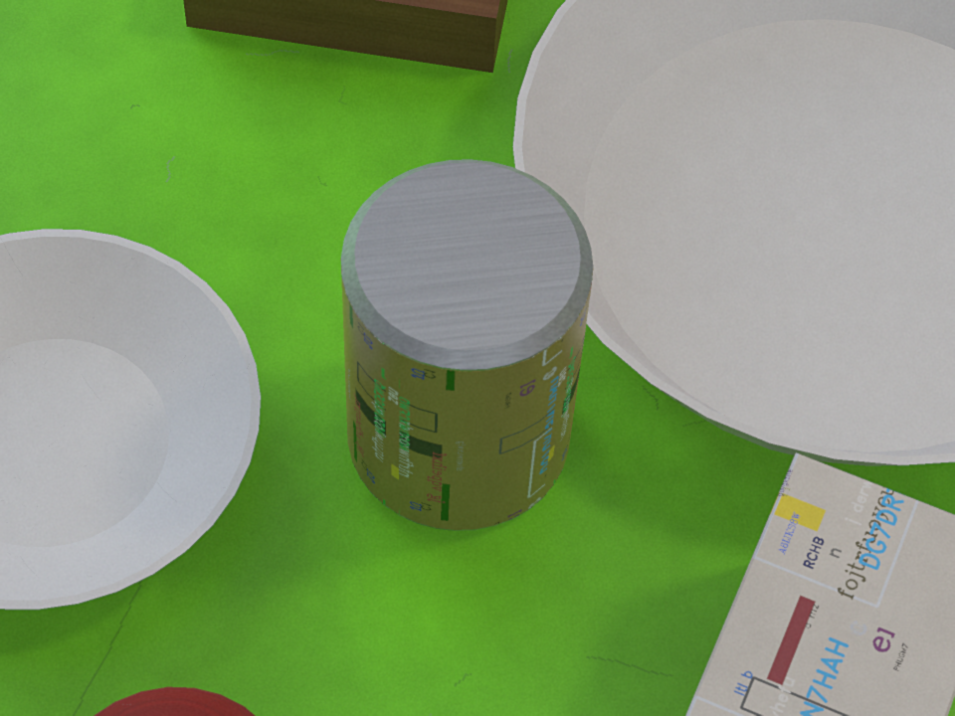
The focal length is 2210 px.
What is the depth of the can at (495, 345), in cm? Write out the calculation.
Actual size ≈ 7.1 cm
Opposite edges: (344, 345), (582, 345)
Size in the image = 582 − 344 = 238 px
Depth = focal length × actual size / size in the image = 2210 × 7.1 / 238 = 65.9 cm
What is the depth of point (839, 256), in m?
0.777
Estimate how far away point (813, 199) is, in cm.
79.0
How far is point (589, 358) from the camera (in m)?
0.757
